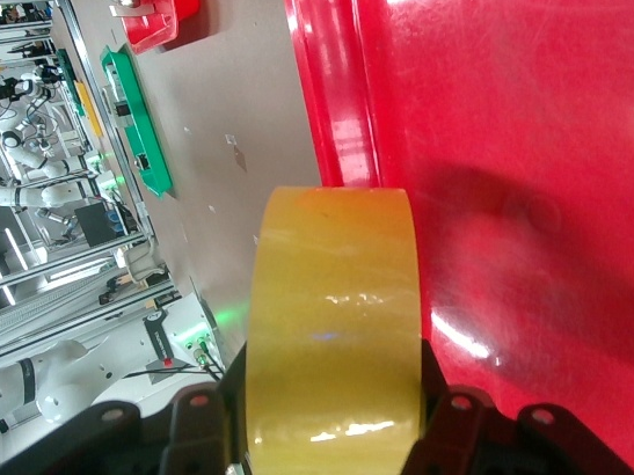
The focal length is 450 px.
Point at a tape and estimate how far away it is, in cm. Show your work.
Pixel: (334, 290)
Edge pixels: (248, 331), (420, 331)
Apparent size = 420 - 248 = 172 px
Physical size ≈ 4.7 cm
Depth = focal length × physical size / apparent size = 450 × 4.7 / 172 = 12.3 cm
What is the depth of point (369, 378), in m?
0.117
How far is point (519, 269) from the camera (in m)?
0.200
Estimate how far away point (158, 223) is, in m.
1.531
